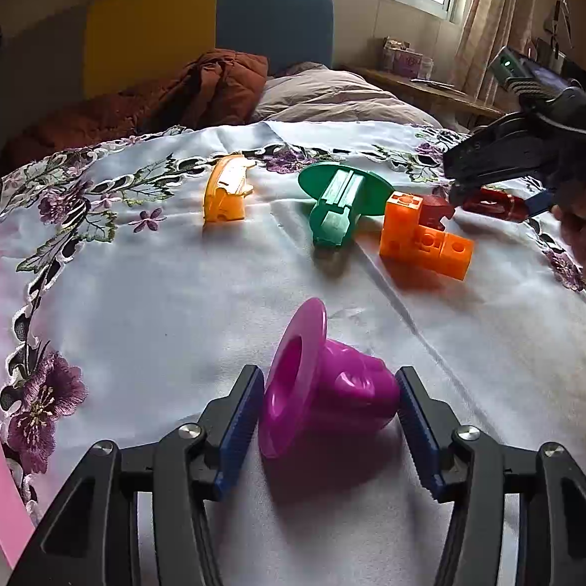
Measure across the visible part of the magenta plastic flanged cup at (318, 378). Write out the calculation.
Actual size ~ 4.6 cm
Edges: (300, 306), (332, 431)
Size in pixels = sqrt((332 - 300)**2 + (431 - 306)**2) = 129 px
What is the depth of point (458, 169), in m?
0.19
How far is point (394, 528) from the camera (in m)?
0.09
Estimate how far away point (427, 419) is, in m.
0.08
